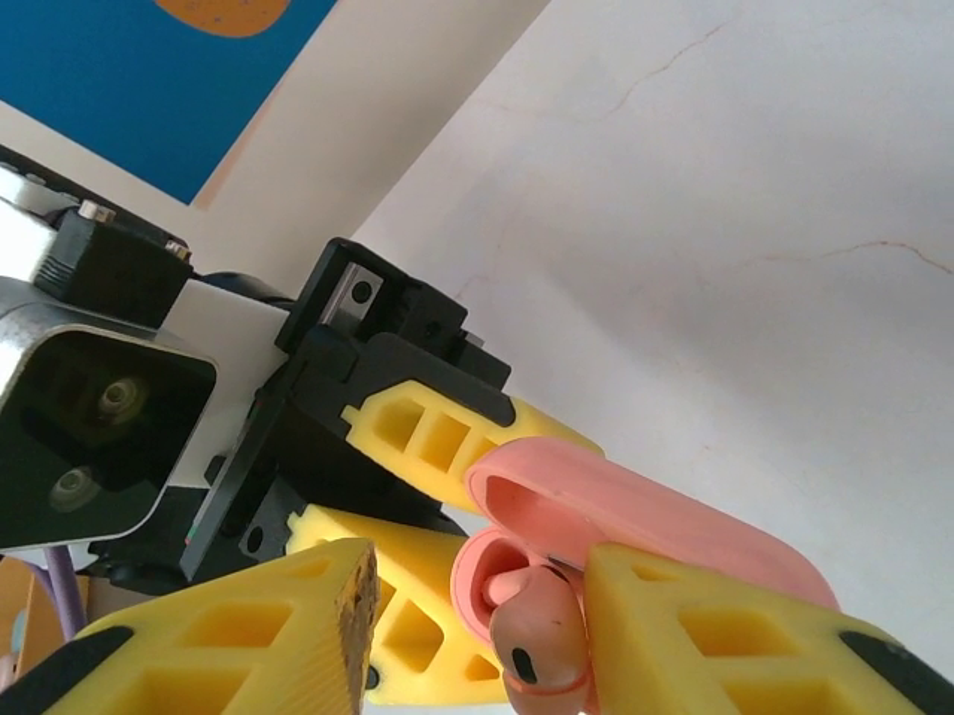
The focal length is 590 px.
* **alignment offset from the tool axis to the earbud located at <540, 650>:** Right 0.8 cm / down 0.4 cm.
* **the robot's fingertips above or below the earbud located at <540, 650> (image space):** Above.
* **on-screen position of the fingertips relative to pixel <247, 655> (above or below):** Above.
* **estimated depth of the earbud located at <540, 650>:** 8.5 cm.
